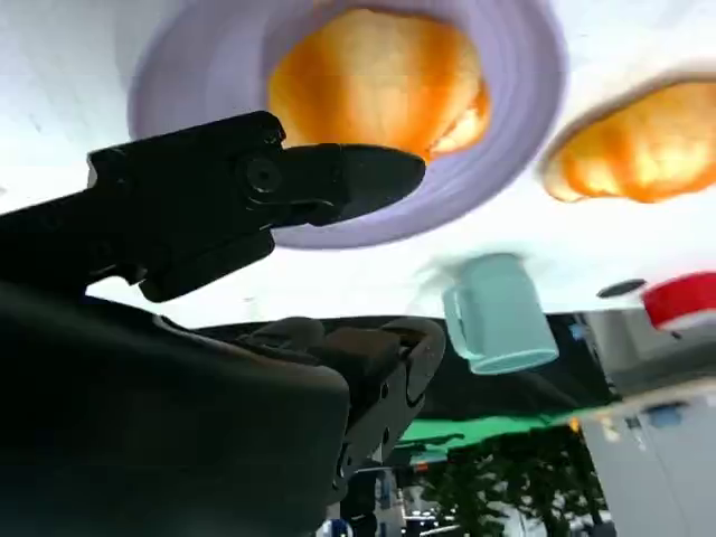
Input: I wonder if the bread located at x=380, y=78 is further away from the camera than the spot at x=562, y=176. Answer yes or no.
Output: no
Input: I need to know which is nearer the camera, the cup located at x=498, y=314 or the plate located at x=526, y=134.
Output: The plate is the nearer one.
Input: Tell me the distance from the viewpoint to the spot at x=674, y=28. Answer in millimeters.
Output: Estimated at 200 mm.
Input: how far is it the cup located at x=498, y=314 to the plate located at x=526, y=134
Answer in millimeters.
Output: Roughly 194 mm.
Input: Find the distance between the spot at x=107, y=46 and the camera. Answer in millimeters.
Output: 171 mm from the camera.
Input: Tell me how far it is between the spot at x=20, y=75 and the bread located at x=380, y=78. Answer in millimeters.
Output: It's about 148 mm.
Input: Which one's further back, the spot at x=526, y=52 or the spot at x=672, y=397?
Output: Probably the spot at x=672, y=397.
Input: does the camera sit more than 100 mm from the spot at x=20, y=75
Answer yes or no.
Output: yes
